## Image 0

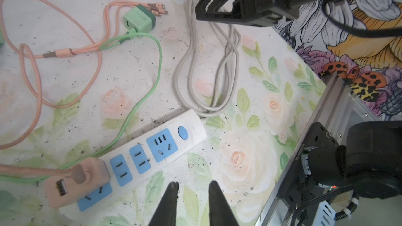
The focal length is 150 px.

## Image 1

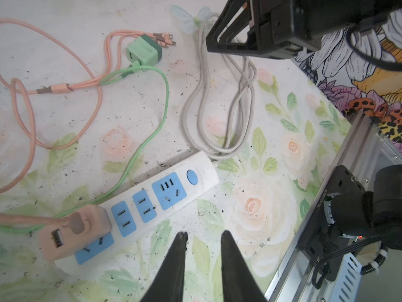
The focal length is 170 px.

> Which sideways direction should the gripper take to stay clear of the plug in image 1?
Right
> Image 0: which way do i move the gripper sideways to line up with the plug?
Left
